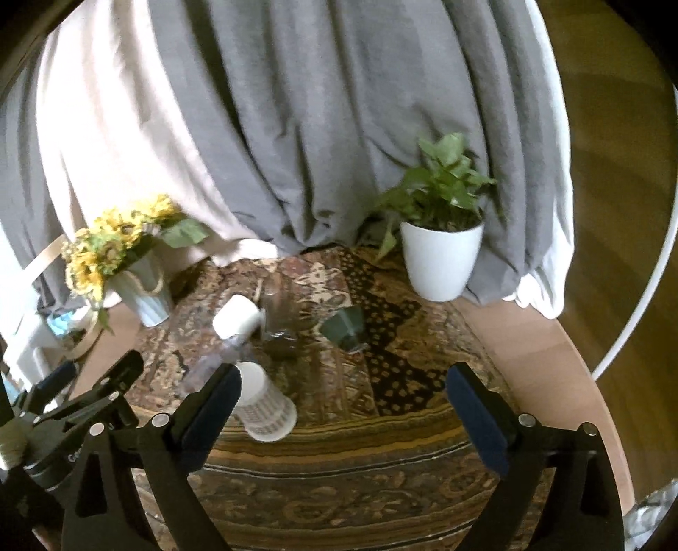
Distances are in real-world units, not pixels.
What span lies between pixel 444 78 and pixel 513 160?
158 millimetres

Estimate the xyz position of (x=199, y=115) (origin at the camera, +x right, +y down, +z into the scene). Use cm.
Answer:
(-25.4, -31.2, 33.7)

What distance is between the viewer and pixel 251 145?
395mm

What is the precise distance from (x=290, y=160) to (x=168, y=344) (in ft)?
1.41

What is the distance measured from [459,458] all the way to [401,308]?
271mm

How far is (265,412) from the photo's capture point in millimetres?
258

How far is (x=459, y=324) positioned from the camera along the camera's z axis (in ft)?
1.32

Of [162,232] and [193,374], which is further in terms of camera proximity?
[162,232]

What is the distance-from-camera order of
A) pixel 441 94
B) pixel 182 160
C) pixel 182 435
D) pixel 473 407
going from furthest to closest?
pixel 182 160, pixel 441 94, pixel 473 407, pixel 182 435

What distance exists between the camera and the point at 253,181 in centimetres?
43.3

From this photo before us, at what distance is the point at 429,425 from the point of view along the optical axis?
27.9 centimetres

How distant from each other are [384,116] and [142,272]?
0.55 metres

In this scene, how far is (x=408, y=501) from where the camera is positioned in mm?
208

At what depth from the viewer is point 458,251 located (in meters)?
0.37

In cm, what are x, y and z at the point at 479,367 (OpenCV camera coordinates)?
(20.0, 11.1, 33.1)

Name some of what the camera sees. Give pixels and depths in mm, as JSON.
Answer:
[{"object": "patterned rug", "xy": [339, 445], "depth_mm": 276}]

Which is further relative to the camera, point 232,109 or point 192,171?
point 192,171

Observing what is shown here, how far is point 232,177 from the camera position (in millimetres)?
430
